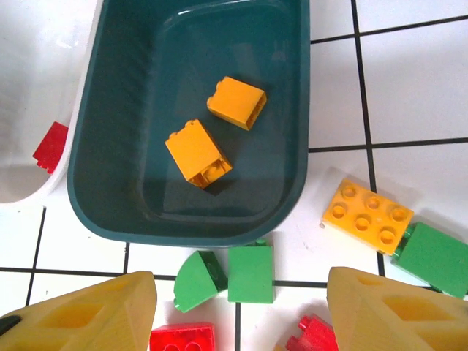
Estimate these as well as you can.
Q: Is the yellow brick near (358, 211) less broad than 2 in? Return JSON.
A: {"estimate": true}
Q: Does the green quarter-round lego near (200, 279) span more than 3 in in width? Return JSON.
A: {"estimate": false}
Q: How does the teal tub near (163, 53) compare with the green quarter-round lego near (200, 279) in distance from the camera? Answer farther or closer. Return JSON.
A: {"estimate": "farther"}
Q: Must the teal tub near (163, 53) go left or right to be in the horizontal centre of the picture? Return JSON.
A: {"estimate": "right"}
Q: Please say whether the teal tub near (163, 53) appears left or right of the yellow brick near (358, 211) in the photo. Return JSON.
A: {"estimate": "left"}
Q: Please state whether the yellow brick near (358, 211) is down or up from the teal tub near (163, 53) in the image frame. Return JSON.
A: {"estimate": "down"}
